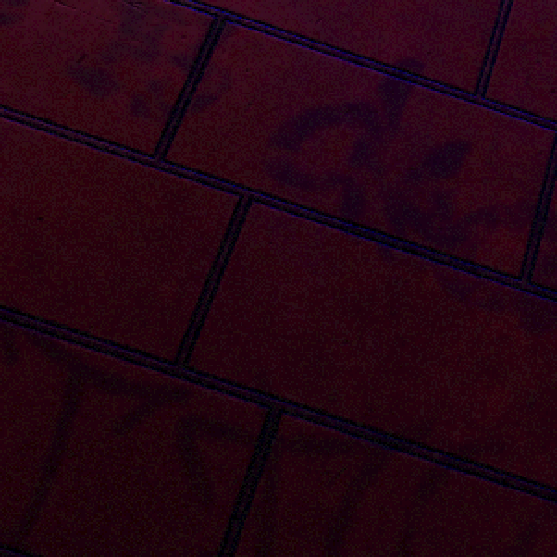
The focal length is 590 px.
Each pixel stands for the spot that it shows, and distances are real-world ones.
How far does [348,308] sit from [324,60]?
2.40 feet

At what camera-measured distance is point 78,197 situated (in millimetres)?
1595

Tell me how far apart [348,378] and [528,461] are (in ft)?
1.56

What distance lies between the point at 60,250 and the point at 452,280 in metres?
0.98

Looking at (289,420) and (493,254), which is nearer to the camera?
(289,420)

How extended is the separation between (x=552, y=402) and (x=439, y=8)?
1189 millimetres

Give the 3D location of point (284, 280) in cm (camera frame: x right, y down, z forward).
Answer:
(2, 1, 151)

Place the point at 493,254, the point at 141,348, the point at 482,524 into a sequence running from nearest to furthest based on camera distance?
the point at 482,524 < the point at 141,348 < the point at 493,254

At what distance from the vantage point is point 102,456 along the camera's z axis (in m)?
1.33

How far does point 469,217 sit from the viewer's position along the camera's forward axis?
1587 millimetres

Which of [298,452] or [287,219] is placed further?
[287,219]

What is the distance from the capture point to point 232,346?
1437 millimetres

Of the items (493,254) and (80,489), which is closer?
(80,489)

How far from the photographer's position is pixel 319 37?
1809mm

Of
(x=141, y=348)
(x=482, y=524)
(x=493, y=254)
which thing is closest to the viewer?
(x=482, y=524)

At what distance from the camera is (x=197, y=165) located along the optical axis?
1637mm

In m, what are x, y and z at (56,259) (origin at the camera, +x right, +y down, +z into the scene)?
(-0.53, -0.03, 1.53)

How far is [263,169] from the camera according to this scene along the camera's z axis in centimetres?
164

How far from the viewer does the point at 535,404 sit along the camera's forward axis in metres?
1.38

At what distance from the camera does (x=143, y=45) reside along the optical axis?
178 cm

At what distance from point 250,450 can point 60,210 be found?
770 millimetres

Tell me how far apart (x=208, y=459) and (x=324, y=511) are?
29 centimetres

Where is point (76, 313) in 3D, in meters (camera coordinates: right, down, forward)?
(-0.48, 0.10, 1.47)
